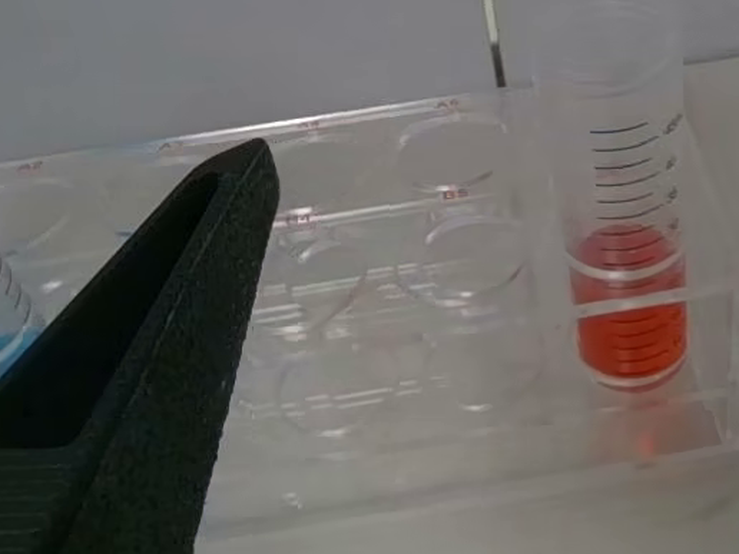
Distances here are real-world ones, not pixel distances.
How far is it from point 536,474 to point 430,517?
0.100ft

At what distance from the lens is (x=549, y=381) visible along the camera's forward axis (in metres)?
0.268

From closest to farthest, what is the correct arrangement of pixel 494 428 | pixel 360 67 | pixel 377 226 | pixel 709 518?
1. pixel 709 518
2. pixel 494 428
3. pixel 377 226
4. pixel 360 67

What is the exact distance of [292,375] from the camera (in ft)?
0.940

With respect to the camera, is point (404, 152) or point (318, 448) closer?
point (318, 448)

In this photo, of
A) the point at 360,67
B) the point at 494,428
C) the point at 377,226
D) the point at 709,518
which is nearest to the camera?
the point at 709,518

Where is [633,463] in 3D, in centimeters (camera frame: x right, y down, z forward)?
(7.3, 5.2, 25.1)

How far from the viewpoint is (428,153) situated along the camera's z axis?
33.5cm

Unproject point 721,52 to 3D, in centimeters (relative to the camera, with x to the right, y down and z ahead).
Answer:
(14.4, -9.2, 35.6)

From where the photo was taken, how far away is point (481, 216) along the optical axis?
12.10 inches

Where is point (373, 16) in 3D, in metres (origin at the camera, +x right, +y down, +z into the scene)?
(0.002, -0.098, 0.346)

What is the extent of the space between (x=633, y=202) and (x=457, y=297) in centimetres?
11.2

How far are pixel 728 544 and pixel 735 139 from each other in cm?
16.6

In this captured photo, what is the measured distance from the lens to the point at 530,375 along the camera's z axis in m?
0.269

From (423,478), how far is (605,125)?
131mm

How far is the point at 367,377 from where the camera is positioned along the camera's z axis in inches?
11.01

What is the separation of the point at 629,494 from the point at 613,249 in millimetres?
87

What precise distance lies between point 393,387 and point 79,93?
0.186 m

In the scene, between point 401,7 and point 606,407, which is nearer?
point 606,407

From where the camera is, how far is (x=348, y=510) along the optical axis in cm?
26.4

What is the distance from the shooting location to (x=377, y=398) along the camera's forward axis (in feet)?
0.905

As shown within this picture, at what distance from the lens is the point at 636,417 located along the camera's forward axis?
259 mm
